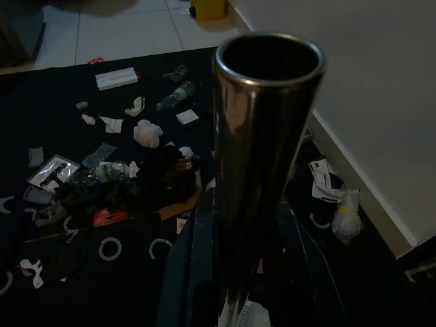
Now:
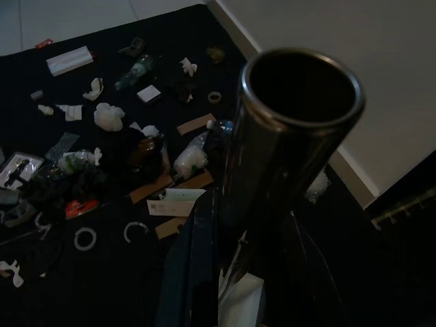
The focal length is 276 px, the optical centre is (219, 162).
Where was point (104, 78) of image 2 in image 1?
[147, 98]
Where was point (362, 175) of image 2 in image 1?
[397, 222]
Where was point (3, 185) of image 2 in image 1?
[38, 185]
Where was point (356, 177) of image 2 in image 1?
[391, 223]
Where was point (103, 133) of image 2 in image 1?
[140, 148]
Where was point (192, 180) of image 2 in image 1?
hidden
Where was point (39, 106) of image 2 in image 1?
[82, 115]
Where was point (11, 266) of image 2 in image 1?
[34, 265]
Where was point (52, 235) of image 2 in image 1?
[78, 240]
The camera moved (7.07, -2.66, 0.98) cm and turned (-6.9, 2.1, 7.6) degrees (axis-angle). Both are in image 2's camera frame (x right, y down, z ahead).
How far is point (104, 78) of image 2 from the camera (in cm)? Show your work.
In image 1: (147, 98)
Lens distortion: small
With the camera's turn undone = (147, 98) rotated by (6.9, -2.1, -7.6) degrees = (123, 72)
Parallax in x = 123 - 104 = 19 px
Pixels from centre = 123 - 219 = -96 px
Depth = (focal length × move right - pixels from centre × move ahead) / parallax = (276 × 7.07 - (-96) × 0.98) / 19 = (1951.32 - (-94.08)) / 19 = 2045.4 / 19 = 107.7 cm
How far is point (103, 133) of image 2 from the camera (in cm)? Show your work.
In image 1: (140, 148)
Lens distortion: small
With the camera's turn undone = (140, 148) rotated by (6.9, -2.1, -7.6) degrees = (125, 126)
Parallax in x = 125 - 103 = 22 px
Pixels from centre = 125 - 219 = -94 px
Depth = (focal length × move right - pixels from centre × move ahead) / parallax = (276 × 7.07 - (-94) × 0.98) / 22 = (1951.32 - (-92.12)) / 22 = 2043.44 / 22 = 92.9 cm
